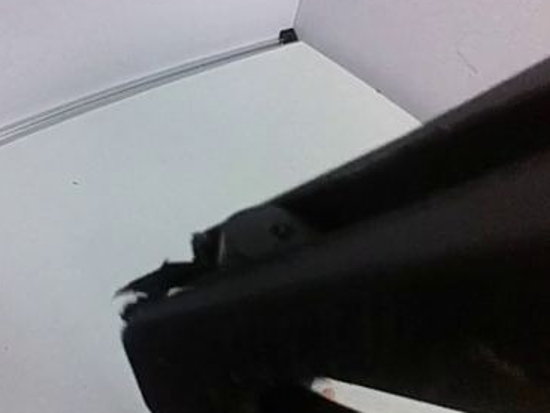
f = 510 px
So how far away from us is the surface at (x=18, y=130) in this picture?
53.9 cm
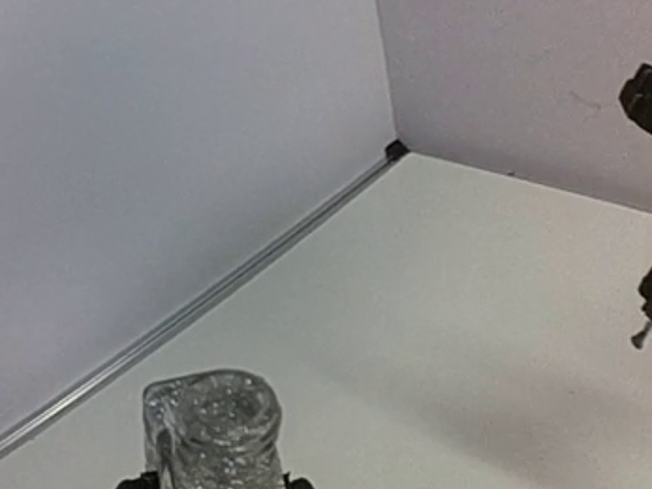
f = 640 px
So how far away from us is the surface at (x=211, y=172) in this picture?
71.3 cm
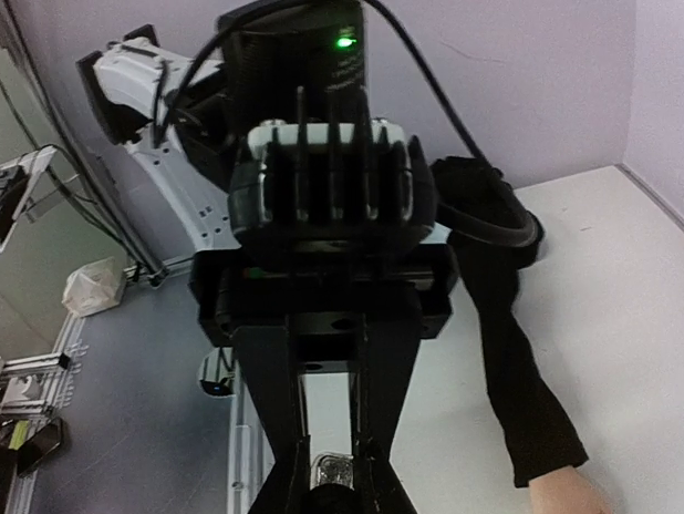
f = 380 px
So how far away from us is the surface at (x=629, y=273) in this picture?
47.9 cm
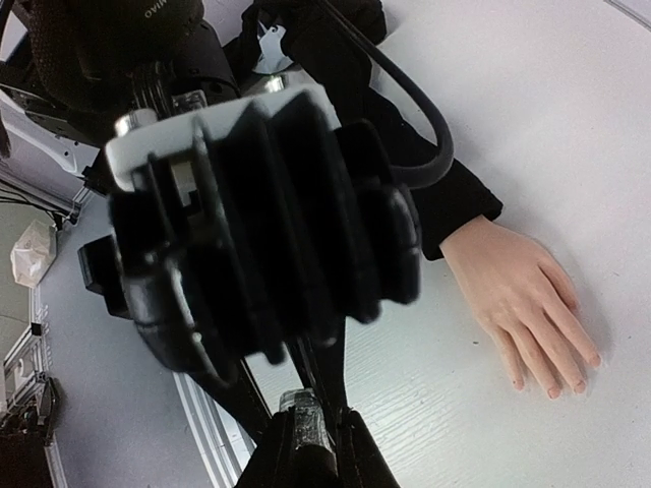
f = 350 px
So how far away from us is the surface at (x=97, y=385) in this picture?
46.4 cm
